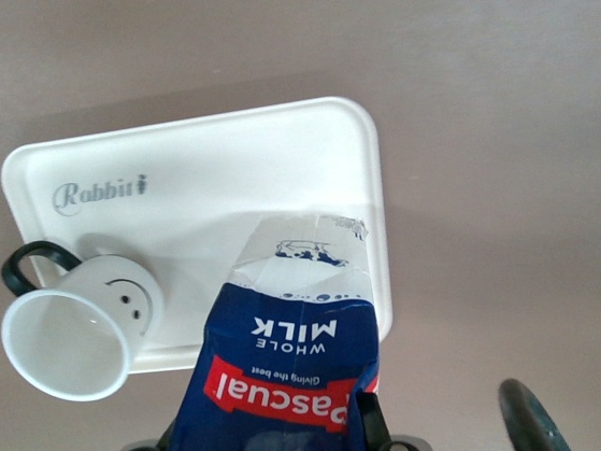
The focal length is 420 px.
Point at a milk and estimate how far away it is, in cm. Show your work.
Pixel: (285, 365)
Opposite edges: (198, 359), (377, 379)
Apparent size = sqrt((377 - 198)**2 + (379 - 359)**2) = 180 px
True size ~ 6.5 cm
Depth = focal length * true size / apparent size = 420 * 6.5 / 180 = 15.2 cm
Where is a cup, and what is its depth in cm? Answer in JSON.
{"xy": [81, 324], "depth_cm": 35.1}
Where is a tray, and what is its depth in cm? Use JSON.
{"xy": [210, 171], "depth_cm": 33.3}
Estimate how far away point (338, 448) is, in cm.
12.4
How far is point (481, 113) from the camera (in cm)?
31.6
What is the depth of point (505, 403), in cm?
13.9
